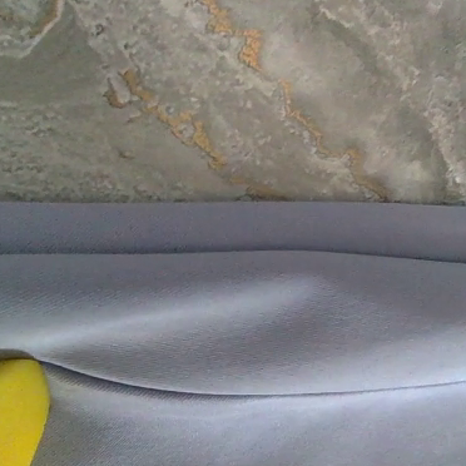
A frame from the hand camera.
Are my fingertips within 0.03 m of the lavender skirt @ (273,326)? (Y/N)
Y

